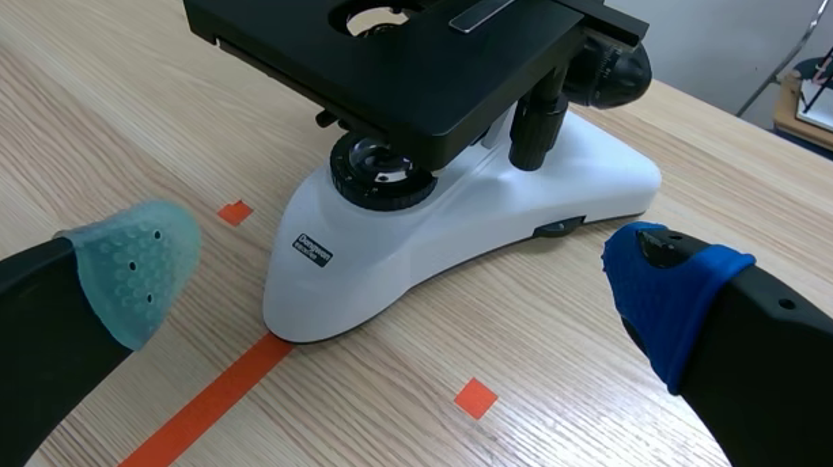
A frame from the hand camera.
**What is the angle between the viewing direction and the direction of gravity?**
38°

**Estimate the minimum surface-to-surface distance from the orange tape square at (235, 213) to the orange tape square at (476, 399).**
197 mm

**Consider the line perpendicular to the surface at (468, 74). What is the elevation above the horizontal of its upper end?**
88°

